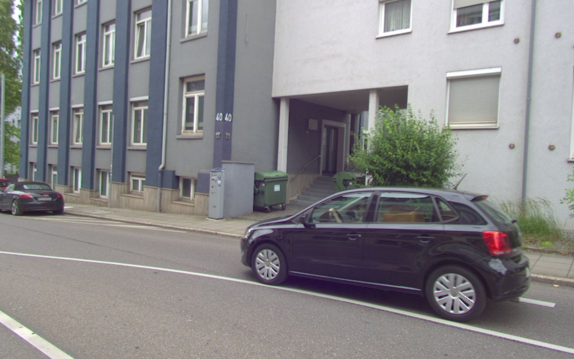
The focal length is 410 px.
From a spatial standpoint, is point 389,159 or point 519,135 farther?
point 519,135

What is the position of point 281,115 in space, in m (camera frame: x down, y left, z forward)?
(-2.47, 0.26, 16.12)

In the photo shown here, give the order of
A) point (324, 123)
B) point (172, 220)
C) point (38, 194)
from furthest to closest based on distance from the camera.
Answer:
point (324, 123) > point (38, 194) > point (172, 220)

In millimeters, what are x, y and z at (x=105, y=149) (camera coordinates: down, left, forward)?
(-1415, 8867, 19317)

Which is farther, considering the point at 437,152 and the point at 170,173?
the point at 170,173

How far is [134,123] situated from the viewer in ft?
59.6

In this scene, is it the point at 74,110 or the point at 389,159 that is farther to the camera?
the point at 74,110

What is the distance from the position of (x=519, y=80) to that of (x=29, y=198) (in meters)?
17.0

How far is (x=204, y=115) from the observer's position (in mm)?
18050

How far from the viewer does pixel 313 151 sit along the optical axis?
1876 centimetres

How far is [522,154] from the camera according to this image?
11.0m

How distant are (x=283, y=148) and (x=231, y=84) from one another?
131 inches

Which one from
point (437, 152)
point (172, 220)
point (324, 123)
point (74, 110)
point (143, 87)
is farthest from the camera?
point (74, 110)

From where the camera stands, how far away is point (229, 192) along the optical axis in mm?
13880

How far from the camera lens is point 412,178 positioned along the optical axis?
1003 centimetres

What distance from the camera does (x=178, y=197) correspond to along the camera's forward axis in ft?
52.9

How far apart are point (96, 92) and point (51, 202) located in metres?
6.53

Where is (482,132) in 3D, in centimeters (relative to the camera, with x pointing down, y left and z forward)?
(-126, -536, 1154)

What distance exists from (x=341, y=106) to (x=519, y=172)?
936 centimetres

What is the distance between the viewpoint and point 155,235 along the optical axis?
10.9 metres

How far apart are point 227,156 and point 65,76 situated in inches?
531

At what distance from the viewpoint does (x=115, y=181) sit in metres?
18.5

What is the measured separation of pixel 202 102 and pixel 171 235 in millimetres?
8325
